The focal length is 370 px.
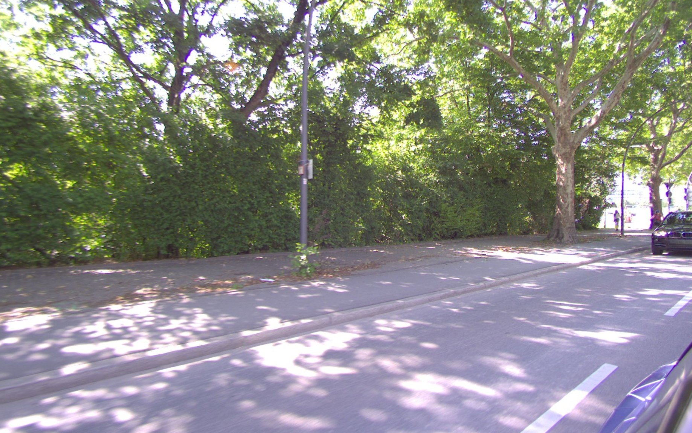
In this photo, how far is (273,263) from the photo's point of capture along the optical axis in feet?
31.8

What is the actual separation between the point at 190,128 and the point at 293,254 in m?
4.73

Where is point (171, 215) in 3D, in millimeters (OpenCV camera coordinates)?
(-4350, -29, 9228)

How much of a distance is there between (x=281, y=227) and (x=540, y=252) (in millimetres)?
9093

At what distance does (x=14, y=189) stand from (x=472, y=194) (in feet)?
54.9

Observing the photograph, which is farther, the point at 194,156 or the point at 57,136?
the point at 194,156

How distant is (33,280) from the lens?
22.2ft

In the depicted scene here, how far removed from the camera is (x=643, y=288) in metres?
7.87

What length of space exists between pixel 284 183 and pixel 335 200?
6.59 ft

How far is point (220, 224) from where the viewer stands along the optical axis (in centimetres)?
1020

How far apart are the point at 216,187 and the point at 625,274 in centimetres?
1071

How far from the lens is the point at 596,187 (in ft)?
102

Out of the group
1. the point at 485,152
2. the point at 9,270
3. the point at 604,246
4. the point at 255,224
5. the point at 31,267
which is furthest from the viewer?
the point at 485,152

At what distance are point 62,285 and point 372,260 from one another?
22.9 feet

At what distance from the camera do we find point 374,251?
12654 mm

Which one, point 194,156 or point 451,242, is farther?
point 451,242

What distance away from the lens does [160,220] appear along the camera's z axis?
9.06 metres

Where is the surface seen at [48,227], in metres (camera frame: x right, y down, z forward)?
(-6.30, 0.22, 7.82)

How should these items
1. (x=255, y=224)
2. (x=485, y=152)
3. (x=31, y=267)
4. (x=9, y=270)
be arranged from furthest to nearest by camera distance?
(x=485, y=152) > (x=255, y=224) > (x=31, y=267) > (x=9, y=270)

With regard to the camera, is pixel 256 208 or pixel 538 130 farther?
pixel 538 130

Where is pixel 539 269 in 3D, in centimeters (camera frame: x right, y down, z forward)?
(511, 134, 1004)

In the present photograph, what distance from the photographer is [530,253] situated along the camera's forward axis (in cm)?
1316

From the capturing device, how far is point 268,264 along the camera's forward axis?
9.53 m
